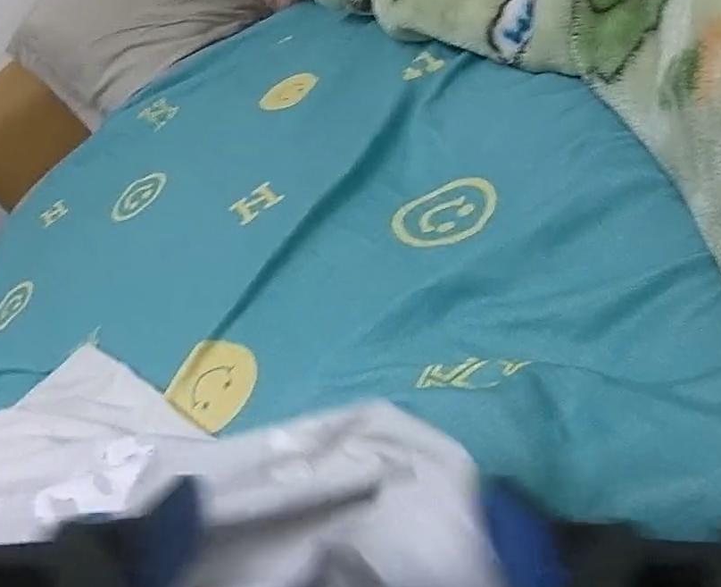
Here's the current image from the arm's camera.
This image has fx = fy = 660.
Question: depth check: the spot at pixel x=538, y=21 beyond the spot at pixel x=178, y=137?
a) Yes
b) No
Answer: b

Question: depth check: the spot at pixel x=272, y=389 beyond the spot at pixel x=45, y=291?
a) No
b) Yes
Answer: a

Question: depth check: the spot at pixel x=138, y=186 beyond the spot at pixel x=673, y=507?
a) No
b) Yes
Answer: b

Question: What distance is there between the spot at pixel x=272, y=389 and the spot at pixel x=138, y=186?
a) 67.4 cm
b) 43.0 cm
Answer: b

